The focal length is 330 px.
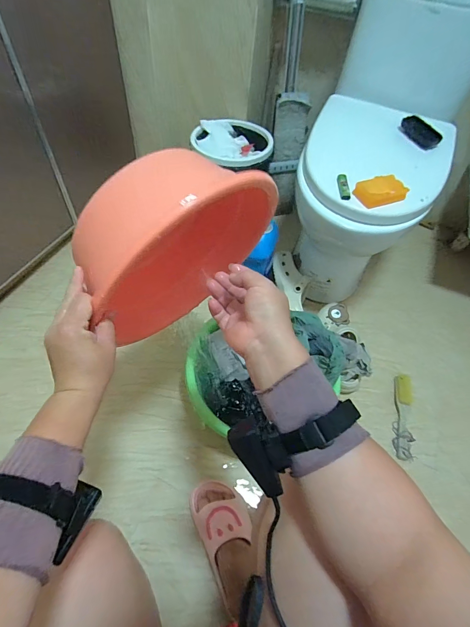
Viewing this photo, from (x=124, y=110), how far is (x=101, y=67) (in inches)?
5.29

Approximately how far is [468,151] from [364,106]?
19.35 inches

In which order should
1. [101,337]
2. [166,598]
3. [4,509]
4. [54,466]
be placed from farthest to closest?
[166,598] > [101,337] > [54,466] > [4,509]

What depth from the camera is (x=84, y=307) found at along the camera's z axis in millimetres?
373

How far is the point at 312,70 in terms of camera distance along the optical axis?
1.090m

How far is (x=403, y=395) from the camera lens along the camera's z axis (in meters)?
0.882

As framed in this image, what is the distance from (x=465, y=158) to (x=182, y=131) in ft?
3.250

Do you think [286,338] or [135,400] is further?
[135,400]

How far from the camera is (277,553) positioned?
0.349 m

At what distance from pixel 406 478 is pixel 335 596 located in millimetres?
133

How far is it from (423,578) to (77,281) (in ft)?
1.422

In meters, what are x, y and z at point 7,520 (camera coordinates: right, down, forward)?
(-0.176, 0.160, 0.253)

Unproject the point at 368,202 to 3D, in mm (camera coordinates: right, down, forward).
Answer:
(279, -231, 686)

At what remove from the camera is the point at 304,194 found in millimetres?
775

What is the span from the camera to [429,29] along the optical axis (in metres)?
0.793

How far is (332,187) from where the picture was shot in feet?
2.442

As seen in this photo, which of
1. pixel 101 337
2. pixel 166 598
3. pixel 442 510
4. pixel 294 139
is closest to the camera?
pixel 101 337

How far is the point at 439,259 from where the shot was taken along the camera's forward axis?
133.4cm

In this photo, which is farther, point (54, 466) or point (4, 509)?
point (54, 466)

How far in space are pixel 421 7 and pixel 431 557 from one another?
1.102 meters

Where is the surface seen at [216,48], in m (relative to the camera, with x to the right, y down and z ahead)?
(-0.056, -0.794, 0.985)

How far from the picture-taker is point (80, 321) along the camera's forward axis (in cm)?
36.6
